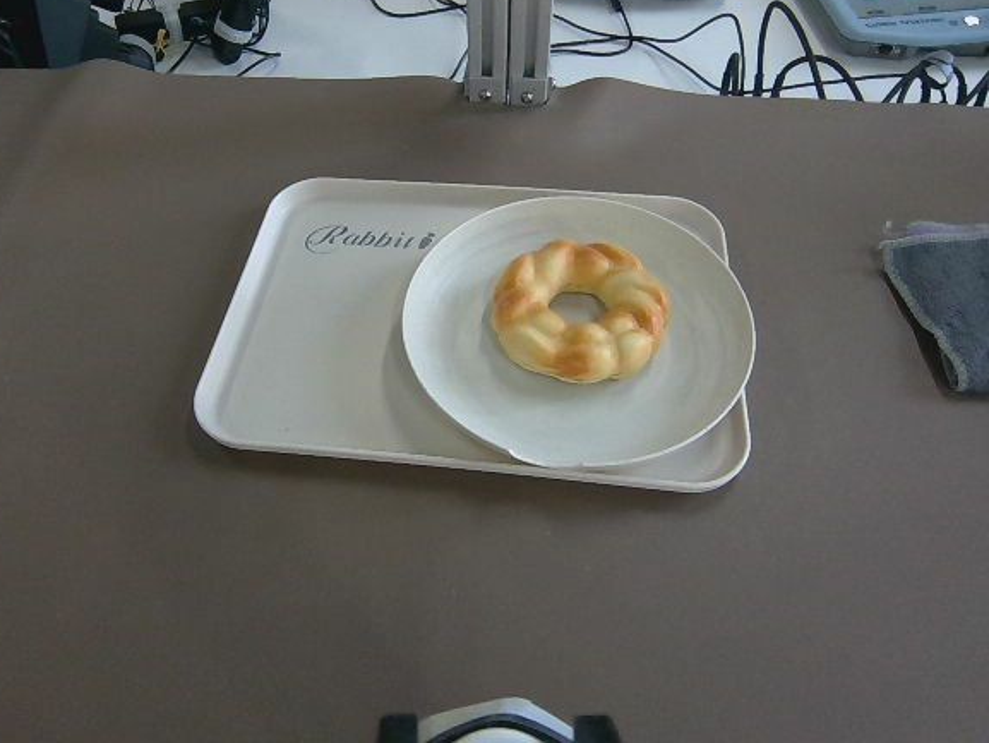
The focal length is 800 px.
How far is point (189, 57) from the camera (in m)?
0.889
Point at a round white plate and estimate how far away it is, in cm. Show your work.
Position in the image: (556, 424)
Endpoints: (403, 332), (753, 332)
Apparent span = 753 - 403 = 350 px
Real span ~ 19.7 cm
Distance from the camera = focal length * real span / apparent span = 800 * 19.7 / 350 = 45.0 cm
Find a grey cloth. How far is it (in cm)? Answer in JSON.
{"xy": [938, 263], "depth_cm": 49.4}
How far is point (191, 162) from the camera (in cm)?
60.5
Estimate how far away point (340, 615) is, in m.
0.382
